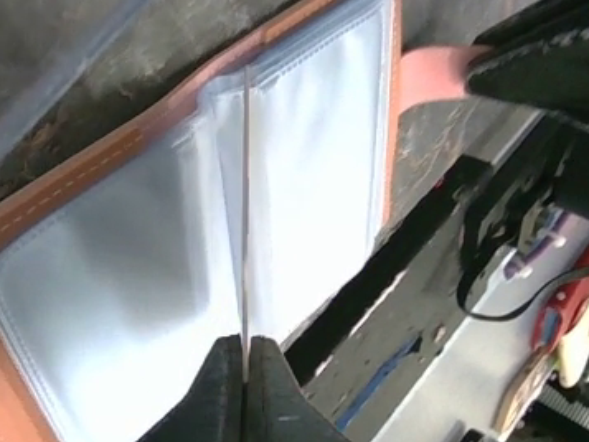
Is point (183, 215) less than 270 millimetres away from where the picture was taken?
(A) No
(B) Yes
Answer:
B
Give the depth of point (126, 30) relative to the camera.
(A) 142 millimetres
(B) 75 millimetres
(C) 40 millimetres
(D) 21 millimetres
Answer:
A
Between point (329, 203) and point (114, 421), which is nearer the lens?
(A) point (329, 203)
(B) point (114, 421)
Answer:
B
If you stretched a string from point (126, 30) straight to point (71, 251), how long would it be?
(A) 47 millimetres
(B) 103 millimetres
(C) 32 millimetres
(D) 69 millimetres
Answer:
A
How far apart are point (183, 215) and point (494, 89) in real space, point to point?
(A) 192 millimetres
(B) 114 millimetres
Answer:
B
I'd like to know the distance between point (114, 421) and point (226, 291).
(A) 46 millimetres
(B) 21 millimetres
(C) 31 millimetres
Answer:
A
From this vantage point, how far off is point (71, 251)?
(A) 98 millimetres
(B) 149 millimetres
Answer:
B
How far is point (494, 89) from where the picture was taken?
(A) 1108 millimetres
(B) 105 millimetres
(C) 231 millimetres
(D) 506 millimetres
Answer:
C
